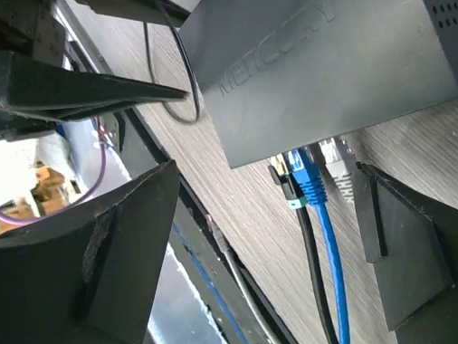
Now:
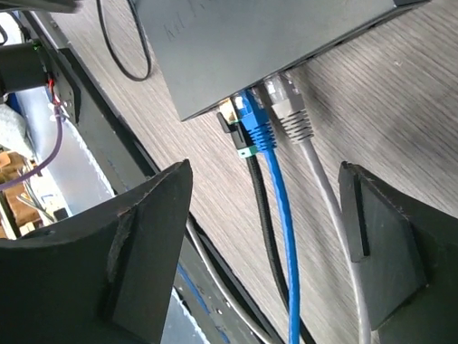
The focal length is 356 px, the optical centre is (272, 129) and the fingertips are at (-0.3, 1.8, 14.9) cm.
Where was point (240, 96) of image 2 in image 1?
[292, 151]
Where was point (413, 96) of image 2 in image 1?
out of view
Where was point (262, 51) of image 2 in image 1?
[317, 115]
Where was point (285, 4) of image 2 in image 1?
[343, 77]
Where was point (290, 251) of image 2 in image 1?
[339, 296]
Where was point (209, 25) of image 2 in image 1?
[264, 86]
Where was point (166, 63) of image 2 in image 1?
[217, 114]
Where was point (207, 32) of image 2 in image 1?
[262, 91]
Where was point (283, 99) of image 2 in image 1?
[337, 159]
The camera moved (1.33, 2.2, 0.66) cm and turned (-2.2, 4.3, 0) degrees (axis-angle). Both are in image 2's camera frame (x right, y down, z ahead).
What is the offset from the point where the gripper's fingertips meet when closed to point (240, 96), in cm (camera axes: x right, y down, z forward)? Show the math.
Same point in image 1: (292, 151)
Lens distortion: small
Corrected for the turn = (292, 151) rotated by (2.2, -4.3, 0) degrees = (265, 137)
Parallax in y = 137 − 96 = 41 px
Pixels from centre = 137 − 129 = 8 px
Depth = (focal length × move down − pixels from centre × move ahead) ÷ parallax = (356 × 2.2 − 8 × 0.66) ÷ 41 = (783.2 − 5.28) ÷ 41 = 777.92 ÷ 41 = 19.0 cm
Right of the camera = (x − centre x) × depth ÷ focal length = (240 − 272) × 19.0 ÷ 356 = -1.7 cm
Down from the camera = (y − centre y) × depth ÷ focal length = (96 − 129) × 19.0 ÷ 356 = -1.8 cm
Offset = (right, down, depth) − fingertips = (-1.7, -1.8, 19.0) − (-0.3, 1.8, 14.9) = (-1.4, -3.6, 4.1) cm
Between the fingers? no
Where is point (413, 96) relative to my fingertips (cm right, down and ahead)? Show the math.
Same point in image 1: out of view, so can't triangulate
Estimated depth ≈ 13.8 cm
Right of the camera = (x − centre x) × depth ÷ focal length = (413 − 272) × 13.8 ÷ 356 = 5.5 cm
Down from the camera = (y − centre y) × depth ÷ focal length = (96 − 129) × 13.8 ÷ 356 = -1.3 cm
Offset = (right, down, depth) − fingertips = (5.5, -1.3, 13.8) − (-0.3, 1.8, 14.9) = (5.8, -3.1, -1.1) cm
Between the fingers? no
